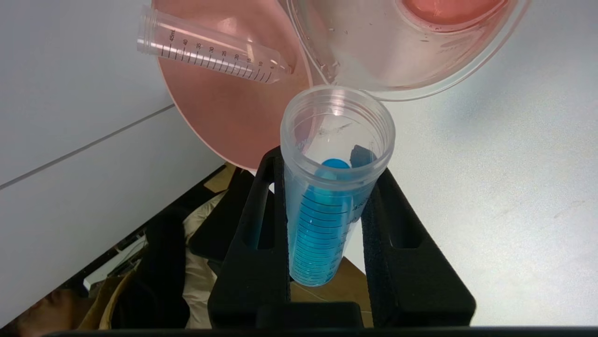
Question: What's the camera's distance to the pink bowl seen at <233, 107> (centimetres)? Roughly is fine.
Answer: ~28 cm

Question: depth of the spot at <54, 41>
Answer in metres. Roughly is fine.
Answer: ~0.24 m

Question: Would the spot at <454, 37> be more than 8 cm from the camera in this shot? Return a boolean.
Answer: True

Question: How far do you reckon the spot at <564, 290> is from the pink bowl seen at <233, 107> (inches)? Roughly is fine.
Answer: ~12 in

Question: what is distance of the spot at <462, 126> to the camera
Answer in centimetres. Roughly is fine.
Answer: ~21 cm

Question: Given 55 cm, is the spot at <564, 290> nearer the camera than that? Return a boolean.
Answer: True

